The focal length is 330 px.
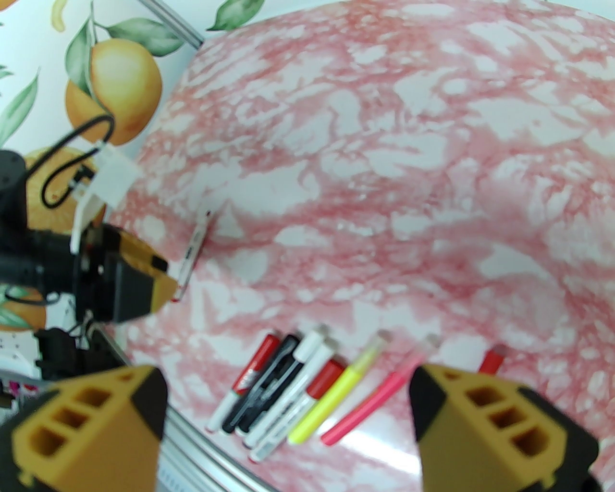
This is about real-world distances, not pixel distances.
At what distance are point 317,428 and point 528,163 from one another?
0.314 metres

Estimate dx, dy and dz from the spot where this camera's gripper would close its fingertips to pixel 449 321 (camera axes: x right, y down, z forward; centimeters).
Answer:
(12.9, 2.4, 13.9)

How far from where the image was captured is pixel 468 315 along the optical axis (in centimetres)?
22.2

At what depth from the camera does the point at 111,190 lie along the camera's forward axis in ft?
0.754

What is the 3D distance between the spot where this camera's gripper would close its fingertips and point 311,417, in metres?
0.196

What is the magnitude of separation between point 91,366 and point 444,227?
0.503 m

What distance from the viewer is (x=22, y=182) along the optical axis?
16.6 cm

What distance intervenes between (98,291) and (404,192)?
0.290 metres

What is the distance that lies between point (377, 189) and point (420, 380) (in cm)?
24.3

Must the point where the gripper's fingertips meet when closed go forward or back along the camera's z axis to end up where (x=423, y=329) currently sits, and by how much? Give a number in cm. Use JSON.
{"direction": "forward", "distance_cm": 14.9}

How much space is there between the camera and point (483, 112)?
0.867ft

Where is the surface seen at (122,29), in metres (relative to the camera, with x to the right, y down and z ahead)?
(-0.414, -0.504, 0.583)

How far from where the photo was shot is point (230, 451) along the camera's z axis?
288mm

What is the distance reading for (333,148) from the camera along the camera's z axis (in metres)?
0.353

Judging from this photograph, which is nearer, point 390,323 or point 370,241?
point 390,323

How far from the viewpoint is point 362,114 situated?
0.346m

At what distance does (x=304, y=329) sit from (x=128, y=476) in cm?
25.0

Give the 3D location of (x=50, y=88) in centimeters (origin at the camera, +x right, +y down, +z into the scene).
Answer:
(-53.6, -32.2, 49.6)

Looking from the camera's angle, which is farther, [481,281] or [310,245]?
[310,245]

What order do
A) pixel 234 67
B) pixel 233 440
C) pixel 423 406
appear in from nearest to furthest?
pixel 423 406 → pixel 233 440 → pixel 234 67

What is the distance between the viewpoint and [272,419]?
26.6 cm

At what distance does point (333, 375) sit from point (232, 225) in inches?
8.72

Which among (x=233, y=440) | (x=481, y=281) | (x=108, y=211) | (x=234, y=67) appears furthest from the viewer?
(x=108, y=211)

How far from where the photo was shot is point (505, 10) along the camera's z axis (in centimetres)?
27.2

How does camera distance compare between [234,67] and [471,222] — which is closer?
[471,222]

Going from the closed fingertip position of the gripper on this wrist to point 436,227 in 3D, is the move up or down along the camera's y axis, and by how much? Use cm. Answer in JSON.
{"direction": "up", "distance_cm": 5.3}

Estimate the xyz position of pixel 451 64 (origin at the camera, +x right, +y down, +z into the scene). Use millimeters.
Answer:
(192, -198, 300)
